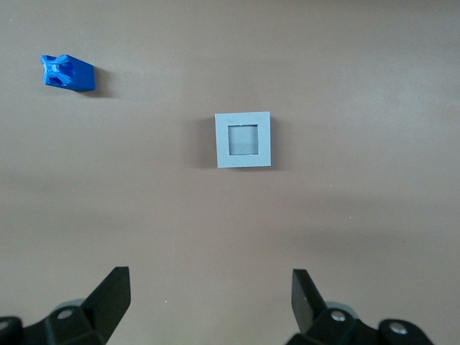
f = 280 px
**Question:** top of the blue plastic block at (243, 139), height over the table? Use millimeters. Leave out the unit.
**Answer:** 79

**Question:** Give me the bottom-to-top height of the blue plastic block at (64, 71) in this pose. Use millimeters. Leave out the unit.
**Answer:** 89

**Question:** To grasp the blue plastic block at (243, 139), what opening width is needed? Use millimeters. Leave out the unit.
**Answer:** 88

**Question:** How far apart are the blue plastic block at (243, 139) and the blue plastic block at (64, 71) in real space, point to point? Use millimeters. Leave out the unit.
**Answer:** 309

